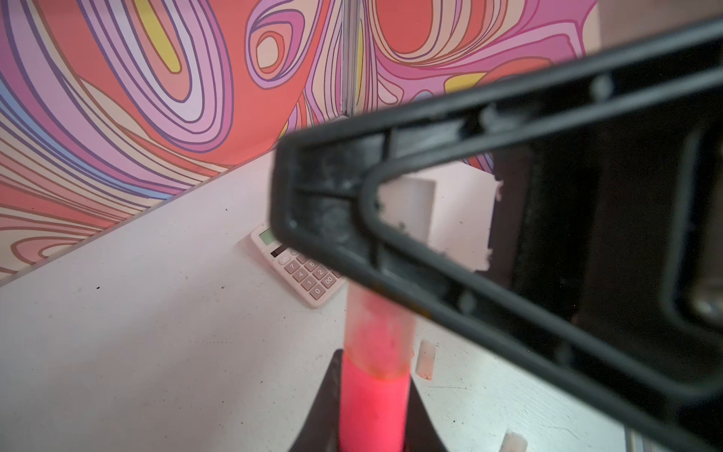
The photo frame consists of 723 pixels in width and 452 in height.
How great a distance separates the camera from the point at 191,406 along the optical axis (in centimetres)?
25.9

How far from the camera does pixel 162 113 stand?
43.5 centimetres

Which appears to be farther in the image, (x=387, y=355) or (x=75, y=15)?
(x=75, y=15)

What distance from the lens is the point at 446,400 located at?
11.11 inches

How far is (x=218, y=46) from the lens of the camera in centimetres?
46.6

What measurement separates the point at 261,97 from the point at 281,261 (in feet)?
1.302

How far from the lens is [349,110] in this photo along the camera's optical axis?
32.49 inches

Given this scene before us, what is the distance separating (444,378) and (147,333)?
358 millimetres

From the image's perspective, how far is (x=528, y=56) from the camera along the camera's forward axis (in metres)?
0.514

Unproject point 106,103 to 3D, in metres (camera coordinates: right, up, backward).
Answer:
(-0.383, 0.164, -0.376)

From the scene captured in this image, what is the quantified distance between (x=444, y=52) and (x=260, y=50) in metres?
0.414

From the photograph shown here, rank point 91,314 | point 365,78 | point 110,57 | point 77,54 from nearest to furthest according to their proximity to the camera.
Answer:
point 91,314, point 77,54, point 110,57, point 365,78

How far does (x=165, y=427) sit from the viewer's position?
9.71 inches

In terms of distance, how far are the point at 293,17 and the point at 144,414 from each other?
680 millimetres

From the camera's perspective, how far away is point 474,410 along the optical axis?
0.911ft

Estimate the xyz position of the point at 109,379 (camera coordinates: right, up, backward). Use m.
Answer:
(-0.272, -0.157, -0.270)

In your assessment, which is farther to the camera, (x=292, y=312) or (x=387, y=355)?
(x=292, y=312)

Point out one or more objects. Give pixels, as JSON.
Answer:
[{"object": "hot pink plastic marker pen", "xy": [371, 422]}]
